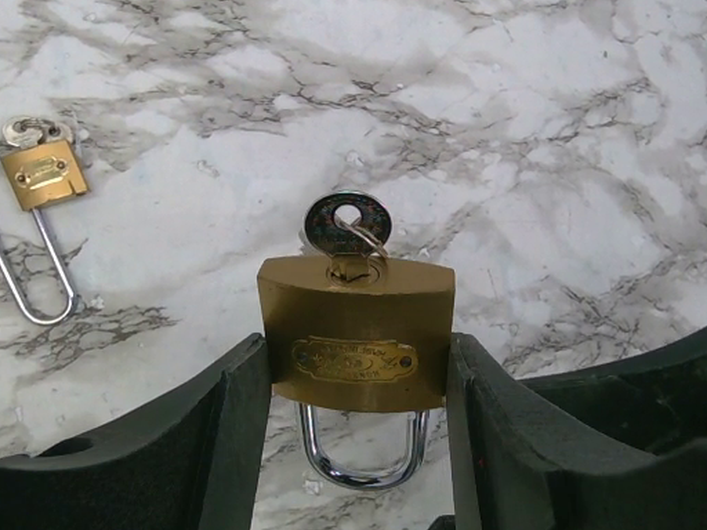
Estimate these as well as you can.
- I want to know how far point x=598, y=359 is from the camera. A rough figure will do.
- Roughly 38 centimetres
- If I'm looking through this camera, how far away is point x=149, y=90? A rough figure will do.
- Roughly 29 centimetres
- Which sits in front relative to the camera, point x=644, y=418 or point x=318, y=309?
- Point x=318, y=309
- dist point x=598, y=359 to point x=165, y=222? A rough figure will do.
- Roughly 30 centimetres
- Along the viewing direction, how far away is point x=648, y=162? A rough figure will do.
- Roughly 42 centimetres
